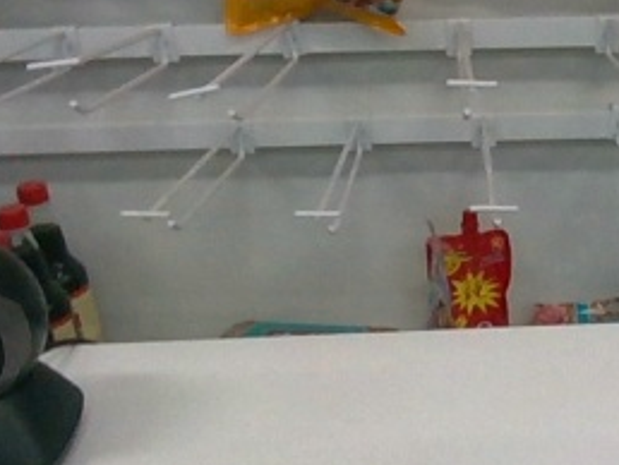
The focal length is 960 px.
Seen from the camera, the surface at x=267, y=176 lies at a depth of 1102 mm.
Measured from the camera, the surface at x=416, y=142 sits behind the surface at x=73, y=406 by 493 mm.
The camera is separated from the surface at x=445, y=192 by 1088 mm.
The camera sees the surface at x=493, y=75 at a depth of 1027 mm.
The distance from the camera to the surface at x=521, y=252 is 1110 mm.
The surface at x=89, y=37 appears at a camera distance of 1048 mm.
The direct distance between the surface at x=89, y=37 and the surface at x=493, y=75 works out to 411 mm.
